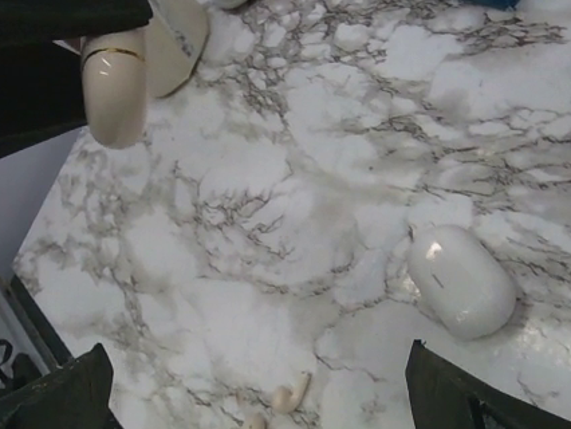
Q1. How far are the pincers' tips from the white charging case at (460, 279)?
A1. 154mm.

